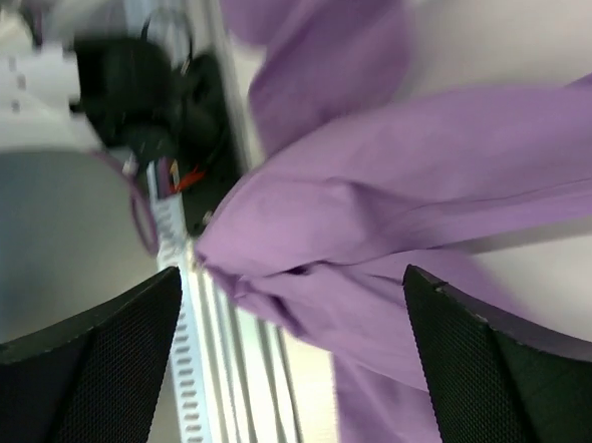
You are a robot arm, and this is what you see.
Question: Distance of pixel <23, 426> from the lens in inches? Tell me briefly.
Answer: Pixel <23, 426> sits about 2.5 inches away.

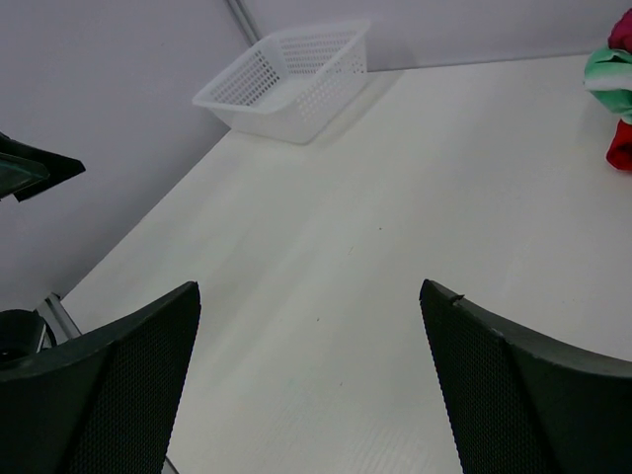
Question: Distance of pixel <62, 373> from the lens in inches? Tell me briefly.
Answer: Pixel <62, 373> sits about 2.7 inches away.

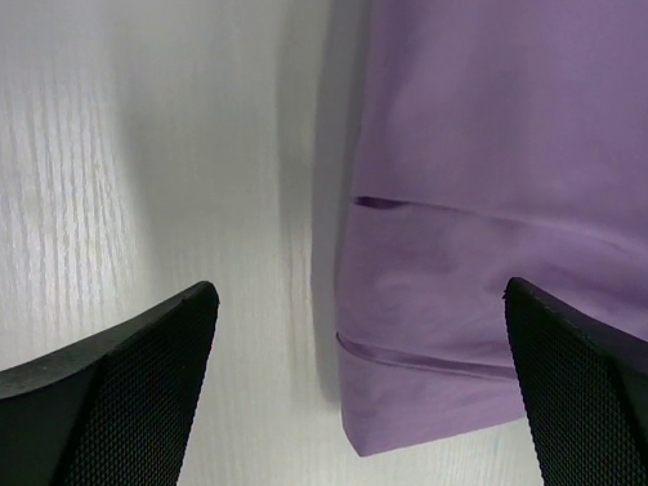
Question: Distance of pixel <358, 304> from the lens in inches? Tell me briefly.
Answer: Pixel <358, 304> sits about 8.1 inches away.

